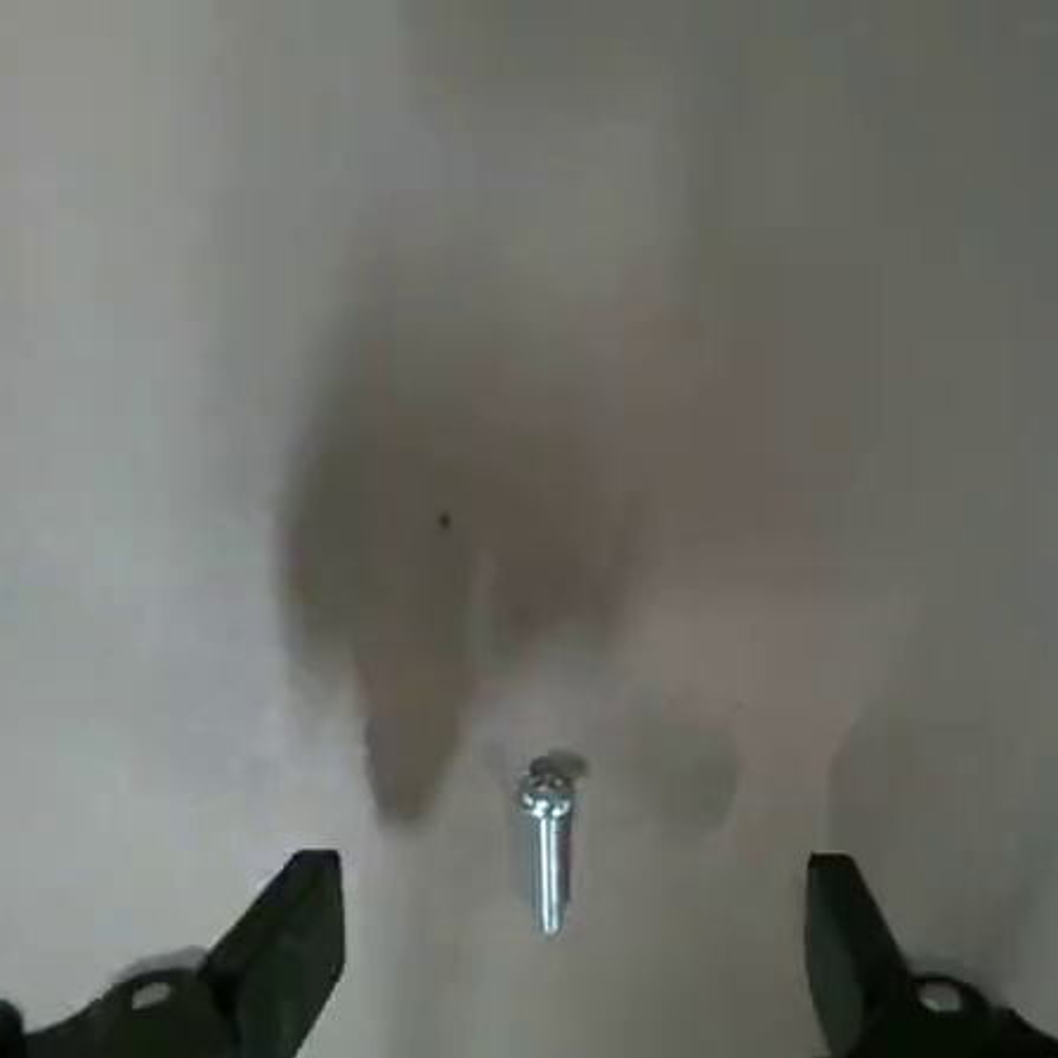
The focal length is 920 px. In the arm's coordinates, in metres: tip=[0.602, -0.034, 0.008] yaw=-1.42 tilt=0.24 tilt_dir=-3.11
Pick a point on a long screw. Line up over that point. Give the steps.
Long screw: pixel (549, 839)
Where the gripper would land: (583, 843)
Error right in the image ~ -0.005 m
Error up in the image ~ 0.004 m
Image right, in the arm's axes = (cos(yaw), sin(yaw)) = (cos(-1.42), sin(-1.42)) = (0.150, -0.989)
Image up, in the arm's axes = (-sin(yaw), cos(yaw)) = (0.989, 0.150)
Move = error right * image right + error up * image up = -0.005 * (0.150, -0.989) + 0.004 * (0.989, 0.150) = (0.003, 0.006) m
New position = tip + move = (0.602, -0.034) + (0.003, 0.006) = (0.605, -0.028) m
Length of the move = sqrt(0.003**2 + 0.006**2) = 0.007 m
Lined up to begin with (within 0.02 m)? 0.007 < 0.02, so yes
